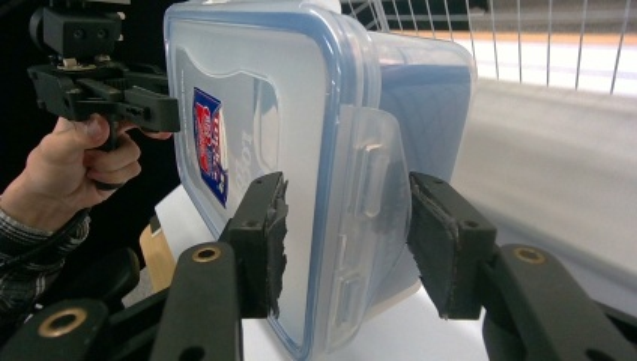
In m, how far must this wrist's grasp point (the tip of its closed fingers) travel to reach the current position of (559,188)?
0.222

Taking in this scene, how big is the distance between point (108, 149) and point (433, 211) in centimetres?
30.0

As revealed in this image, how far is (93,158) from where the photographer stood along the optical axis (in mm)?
289

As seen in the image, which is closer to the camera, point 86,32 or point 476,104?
point 86,32

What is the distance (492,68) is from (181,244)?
46.0 centimetres

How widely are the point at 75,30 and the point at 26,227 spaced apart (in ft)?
0.635

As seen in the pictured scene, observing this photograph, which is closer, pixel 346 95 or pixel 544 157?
pixel 346 95

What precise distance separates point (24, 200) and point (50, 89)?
0.122 metres

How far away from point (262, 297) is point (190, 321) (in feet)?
0.081

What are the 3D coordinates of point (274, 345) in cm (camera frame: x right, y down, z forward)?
(-3.8, 14.3, 28.2)

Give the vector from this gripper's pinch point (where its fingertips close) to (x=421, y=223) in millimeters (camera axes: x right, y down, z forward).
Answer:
(20, 5, -22)

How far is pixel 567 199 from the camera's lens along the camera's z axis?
240 mm

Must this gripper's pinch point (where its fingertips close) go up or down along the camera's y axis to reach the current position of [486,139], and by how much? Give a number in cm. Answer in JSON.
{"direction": "up", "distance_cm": 4.6}

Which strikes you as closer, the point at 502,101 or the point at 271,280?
the point at 271,280

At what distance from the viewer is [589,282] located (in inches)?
8.41

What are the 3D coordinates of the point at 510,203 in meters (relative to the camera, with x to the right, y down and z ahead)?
(0.153, 0.019, 0.258)

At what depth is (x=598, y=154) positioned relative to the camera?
0.824ft

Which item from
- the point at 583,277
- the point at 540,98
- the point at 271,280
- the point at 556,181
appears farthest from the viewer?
the point at 540,98

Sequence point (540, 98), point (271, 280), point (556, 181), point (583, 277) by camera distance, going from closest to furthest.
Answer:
1. point (271, 280)
2. point (583, 277)
3. point (556, 181)
4. point (540, 98)

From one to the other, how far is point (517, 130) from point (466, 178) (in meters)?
0.070

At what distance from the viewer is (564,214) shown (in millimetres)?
234

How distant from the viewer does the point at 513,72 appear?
0.366 meters

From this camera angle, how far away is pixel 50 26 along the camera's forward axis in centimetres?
24.0

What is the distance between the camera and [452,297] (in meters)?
0.075

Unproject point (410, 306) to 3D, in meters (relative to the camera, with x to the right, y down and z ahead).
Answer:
(0.073, 0.099, 0.256)

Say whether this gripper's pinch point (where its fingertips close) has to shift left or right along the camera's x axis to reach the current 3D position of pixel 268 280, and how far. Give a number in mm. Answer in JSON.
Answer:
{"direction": "left", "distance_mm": 20}

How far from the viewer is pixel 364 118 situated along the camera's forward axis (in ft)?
0.280
